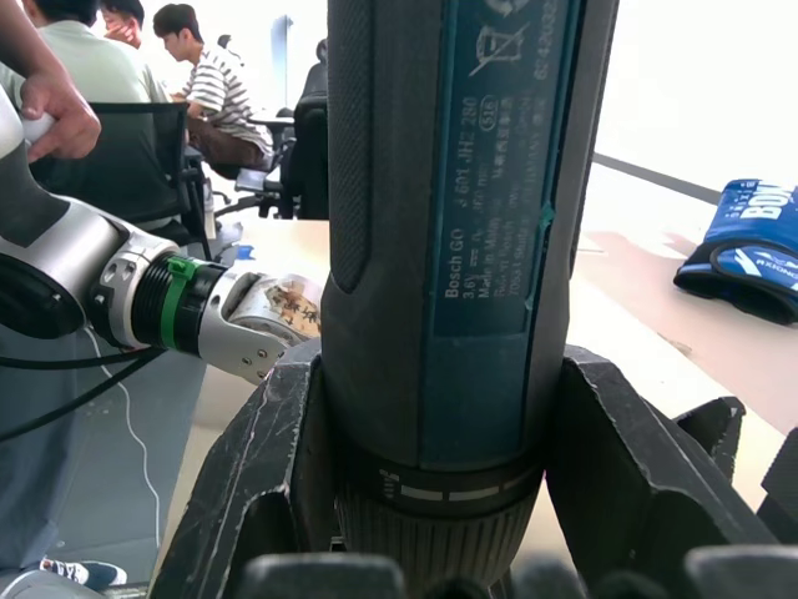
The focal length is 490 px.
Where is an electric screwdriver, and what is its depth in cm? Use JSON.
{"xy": [464, 102], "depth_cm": 5.5}
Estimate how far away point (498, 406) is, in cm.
6.7
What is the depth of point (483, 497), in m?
0.072
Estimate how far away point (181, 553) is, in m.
0.052
